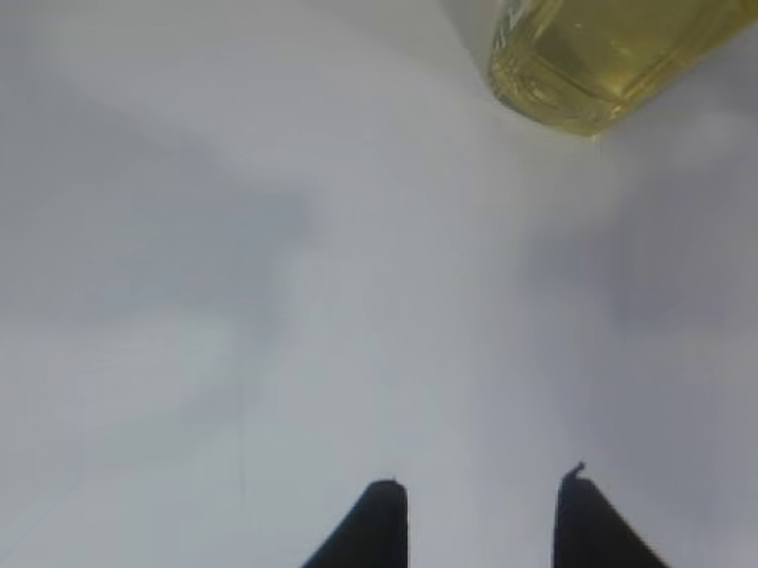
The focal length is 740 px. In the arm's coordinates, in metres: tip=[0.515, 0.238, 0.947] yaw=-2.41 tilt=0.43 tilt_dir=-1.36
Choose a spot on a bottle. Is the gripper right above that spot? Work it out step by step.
Bottle: pixel (612, 51)
Going straight down, the gripper lands at: (376, 416)
Gap right in the image ≈ 0.074 m
Gap up in the image ≈ 0.131 m
Image right, in the arm's axes = (cos(yaw), sin(yaw)) = (cos(-2.41), sin(-2.41)) = (-0.744, -0.668)
Image up, in the arm's axes = (-sin(yaw), cos(yaw)) = (0.668, -0.744)
Move = gap right × image right + gap up × image up = 0.074 × (-0.744, -0.668) + 0.131 × (0.668, -0.744) = (0.032, -0.147) m
Target = tip + move = (0.515, 0.238) + (0.032, -0.147) = (0.547, 0.091) m
Distance to move = √(0.032² + (-0.147)²) = 0.150 m
Lined up (within 0.02 m)? 0.150 ≥ 0.02, so no
